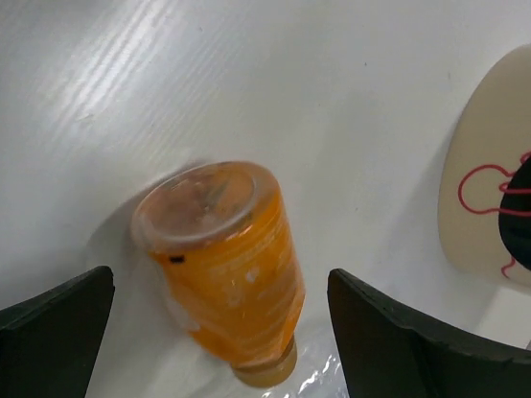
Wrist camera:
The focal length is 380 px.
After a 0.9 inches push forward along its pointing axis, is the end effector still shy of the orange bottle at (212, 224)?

no

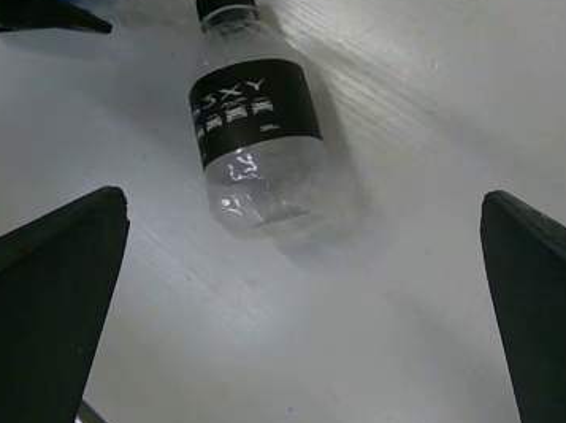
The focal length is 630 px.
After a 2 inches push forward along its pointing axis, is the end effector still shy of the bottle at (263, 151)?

yes

